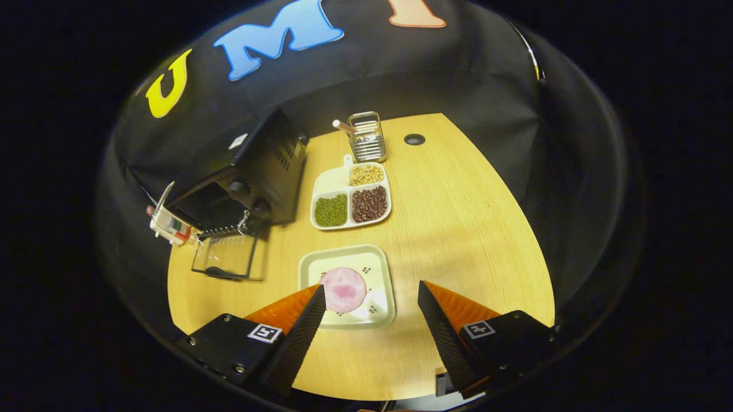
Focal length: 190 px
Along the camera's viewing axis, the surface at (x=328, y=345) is 20.5cm out.
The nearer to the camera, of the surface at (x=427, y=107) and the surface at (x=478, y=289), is the surface at (x=478, y=289).
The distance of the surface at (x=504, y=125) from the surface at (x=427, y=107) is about 30.4cm.
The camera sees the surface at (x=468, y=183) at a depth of 31.5cm.
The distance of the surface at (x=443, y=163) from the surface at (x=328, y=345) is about 44.2cm.
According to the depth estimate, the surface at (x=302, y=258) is 30.7cm from the camera.
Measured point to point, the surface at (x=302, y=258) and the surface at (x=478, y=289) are 29.9cm apart.
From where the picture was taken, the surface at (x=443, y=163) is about 35.7cm away.
